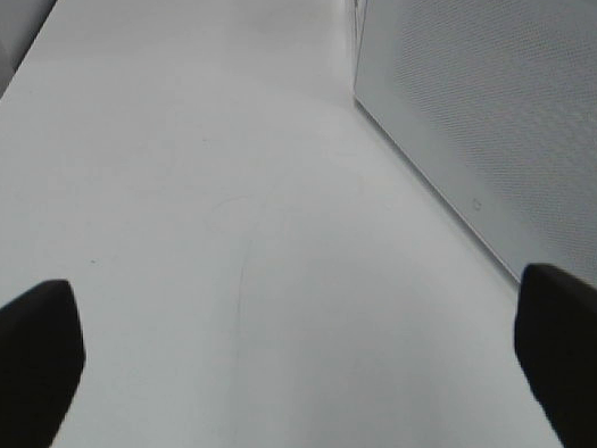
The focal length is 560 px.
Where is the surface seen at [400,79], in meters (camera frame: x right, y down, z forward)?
(0.085, -0.120, 0.460)

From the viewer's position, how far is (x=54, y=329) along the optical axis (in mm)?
108

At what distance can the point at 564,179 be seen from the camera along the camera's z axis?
0.340m

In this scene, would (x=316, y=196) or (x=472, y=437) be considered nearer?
(x=472, y=437)

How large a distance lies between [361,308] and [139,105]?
11.68 inches

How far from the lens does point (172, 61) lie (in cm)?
58.5

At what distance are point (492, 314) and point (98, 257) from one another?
0.977 feet

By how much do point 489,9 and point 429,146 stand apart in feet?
0.448

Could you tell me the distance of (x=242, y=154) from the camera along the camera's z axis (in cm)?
50.5

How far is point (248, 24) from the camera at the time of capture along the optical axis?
2.069 ft

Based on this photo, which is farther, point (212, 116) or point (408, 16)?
point (212, 116)

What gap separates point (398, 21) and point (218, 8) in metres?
0.290

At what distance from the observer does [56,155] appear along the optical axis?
49.9 cm

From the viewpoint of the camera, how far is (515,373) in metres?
0.386

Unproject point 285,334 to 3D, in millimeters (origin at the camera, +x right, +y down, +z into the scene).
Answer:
(-9, 78, 398)

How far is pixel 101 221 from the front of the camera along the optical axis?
1.494ft

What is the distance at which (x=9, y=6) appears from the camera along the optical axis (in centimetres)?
55.6

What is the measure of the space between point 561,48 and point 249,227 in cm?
25.6

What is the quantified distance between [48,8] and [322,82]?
1.104 feet

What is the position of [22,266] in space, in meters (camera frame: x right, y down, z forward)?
(-0.207, 0.032, 0.428)

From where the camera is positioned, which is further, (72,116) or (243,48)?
(243,48)

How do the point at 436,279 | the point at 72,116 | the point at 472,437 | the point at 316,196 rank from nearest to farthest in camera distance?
the point at 472,437
the point at 436,279
the point at 316,196
the point at 72,116

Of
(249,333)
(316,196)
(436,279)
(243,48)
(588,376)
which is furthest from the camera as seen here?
(243,48)
